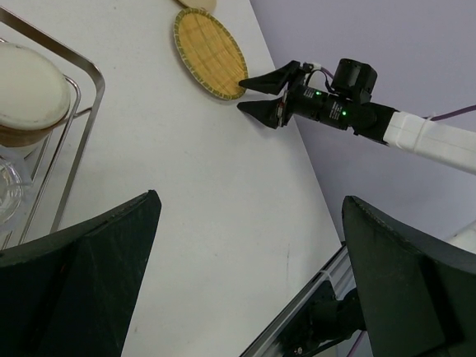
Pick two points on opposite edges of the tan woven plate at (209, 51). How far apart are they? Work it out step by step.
Actual span ≈ 17.6 cm
Edges: (181, 11), (241, 95)
Span in the image = √((241 − 181)² + (95 − 11)²) = 103 px
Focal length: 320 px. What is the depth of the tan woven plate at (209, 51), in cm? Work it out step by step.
Depth = focal length × actual span ÷ span in the image = 320 × 17.6 ÷ 103 = 54.7 cm
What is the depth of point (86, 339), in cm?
9.0
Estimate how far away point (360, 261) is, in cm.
12.3
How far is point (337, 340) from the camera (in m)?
0.533
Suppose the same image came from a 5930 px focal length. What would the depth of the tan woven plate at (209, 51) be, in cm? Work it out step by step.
Depth = focal length × actual span ÷ span in the image = 5930 × 17.6 ÷ 103 = 1013.3 cm
